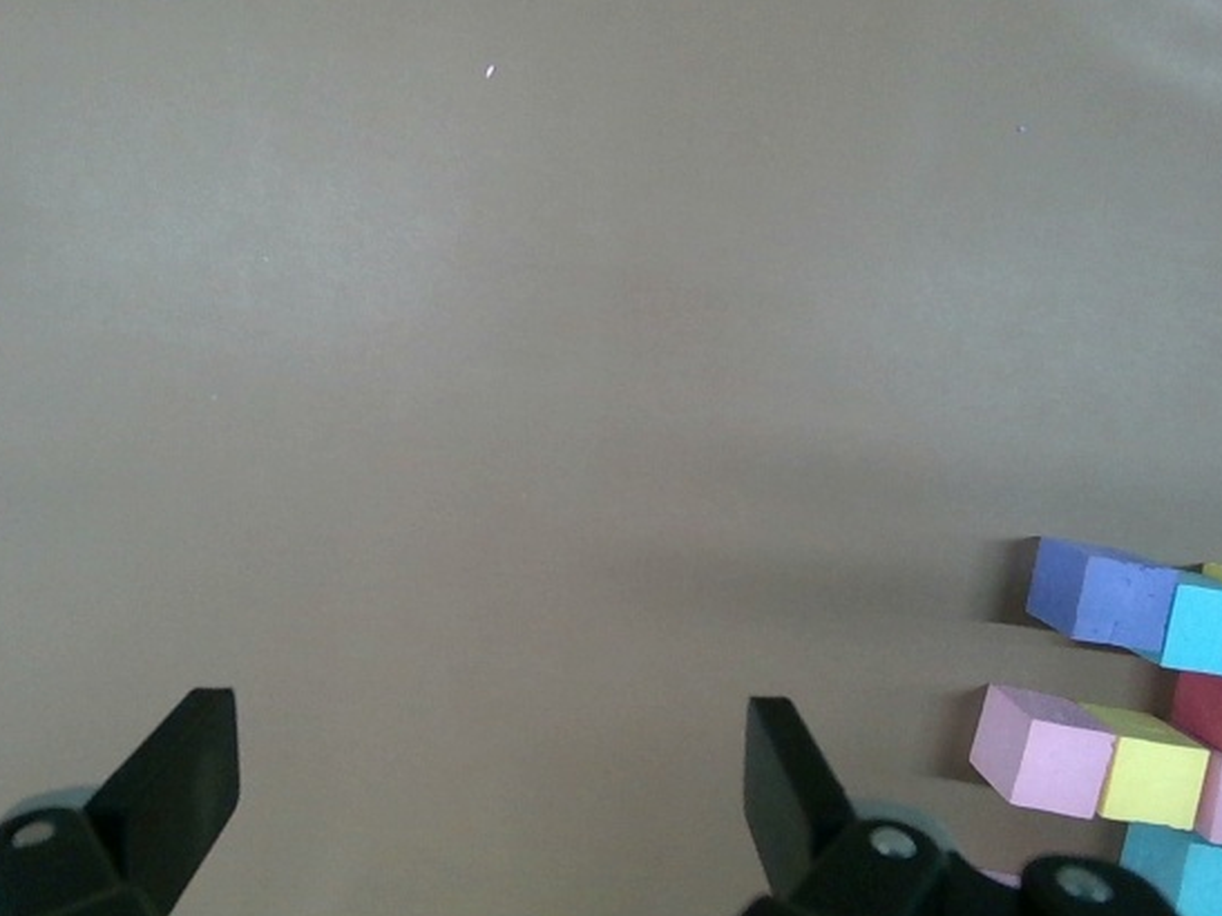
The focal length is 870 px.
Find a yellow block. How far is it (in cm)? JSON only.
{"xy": [1158, 762], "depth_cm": 59.3}
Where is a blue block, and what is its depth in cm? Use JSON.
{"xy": [1093, 593], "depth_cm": 58.1}
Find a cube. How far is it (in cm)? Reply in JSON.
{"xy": [1214, 707], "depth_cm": 61.2}
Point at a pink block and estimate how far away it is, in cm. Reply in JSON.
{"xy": [1039, 749], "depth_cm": 59.1}
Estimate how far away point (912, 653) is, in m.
0.646
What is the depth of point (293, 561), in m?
0.641
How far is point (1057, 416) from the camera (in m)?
0.630
